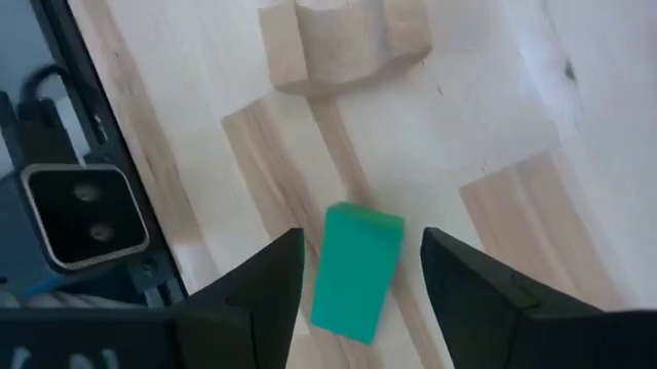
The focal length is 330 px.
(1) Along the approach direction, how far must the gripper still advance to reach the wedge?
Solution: approx. 0.4 in
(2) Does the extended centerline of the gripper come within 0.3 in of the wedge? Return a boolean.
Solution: false
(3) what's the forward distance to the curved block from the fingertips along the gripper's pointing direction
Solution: approx. 1.4 in
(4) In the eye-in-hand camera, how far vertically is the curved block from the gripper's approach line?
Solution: up: 2.5 in
